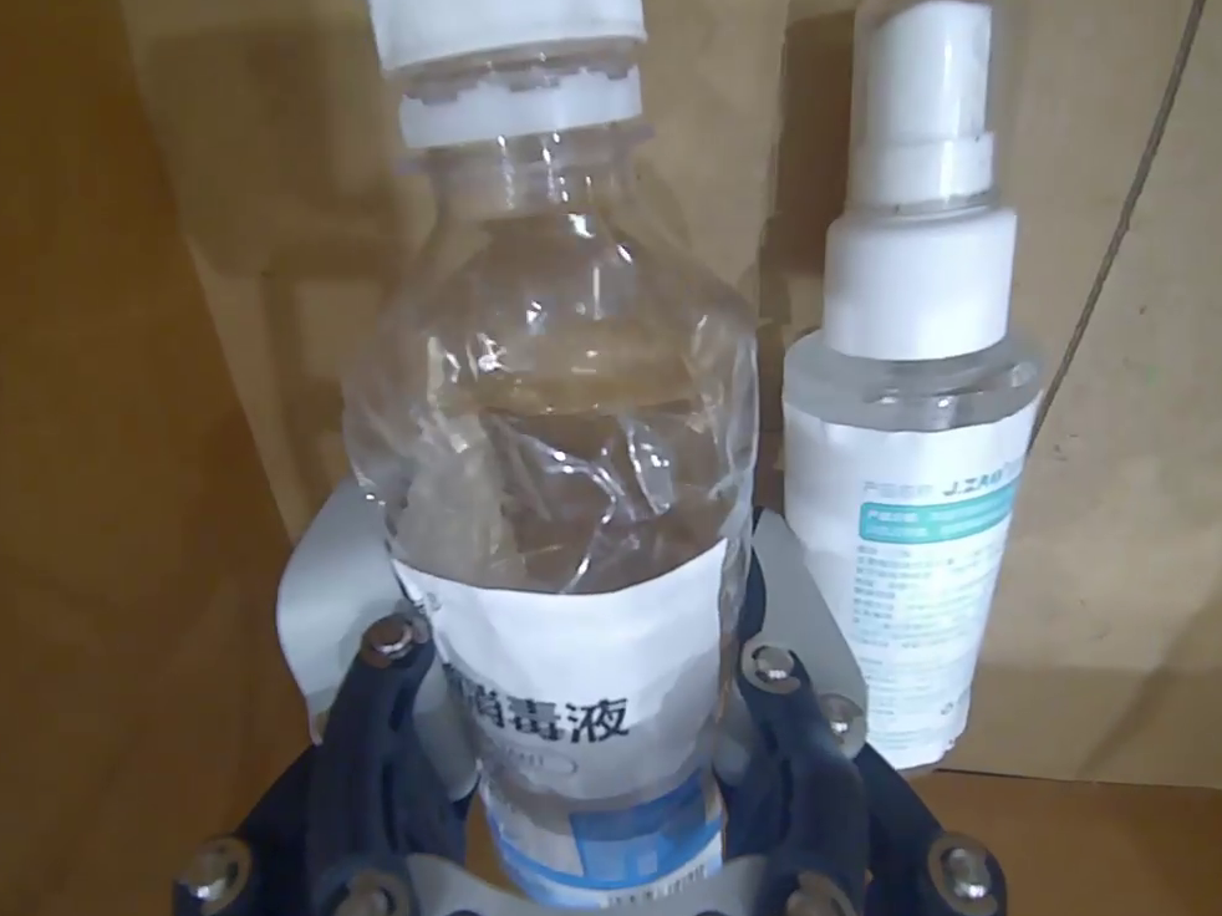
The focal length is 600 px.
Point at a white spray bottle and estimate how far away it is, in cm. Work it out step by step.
Pixel: (911, 402)
Edge pixels: (792, 349), (1037, 401)
Span in the image = √((1037 - 792)² + (401 - 349)²) = 250 px
True span ≈ 3.8 cm
Distance from the camera = focal length × true span / span in the image = 600 × 3.8 / 250 = 9.1 cm
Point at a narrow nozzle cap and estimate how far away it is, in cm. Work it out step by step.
Pixel: (922, 142)
Edge pixels: (921, 1), (921, 210)
Span in the image = 210 - 1 = 209 px
True span ≈ 2.7 cm
Distance from the camera = focal length × true span / span in the image = 600 × 2.7 / 209 = 7.8 cm
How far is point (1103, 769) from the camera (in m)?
0.172
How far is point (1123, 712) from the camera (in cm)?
15.7
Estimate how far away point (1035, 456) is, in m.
0.120
